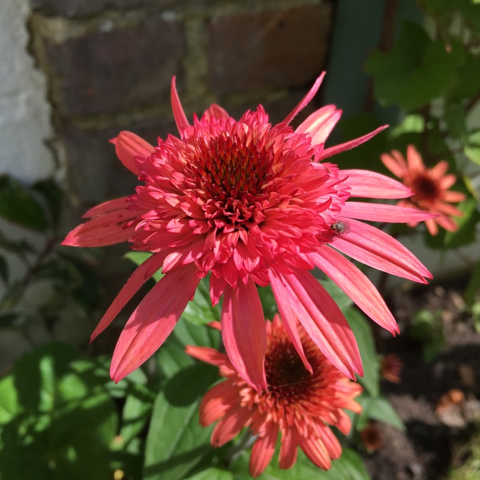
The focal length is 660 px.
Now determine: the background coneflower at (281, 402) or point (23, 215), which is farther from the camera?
point (23, 215)
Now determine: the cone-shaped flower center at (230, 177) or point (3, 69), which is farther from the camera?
point (3, 69)
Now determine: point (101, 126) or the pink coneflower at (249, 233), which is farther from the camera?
point (101, 126)
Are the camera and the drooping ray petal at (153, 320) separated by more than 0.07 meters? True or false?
true
